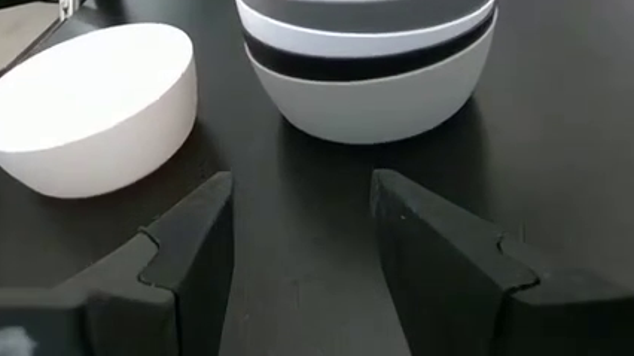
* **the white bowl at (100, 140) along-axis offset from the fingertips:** 15.5 cm.
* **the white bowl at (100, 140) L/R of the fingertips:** Left.
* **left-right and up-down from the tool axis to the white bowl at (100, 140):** 10.1 cm left / 5.9 cm down.
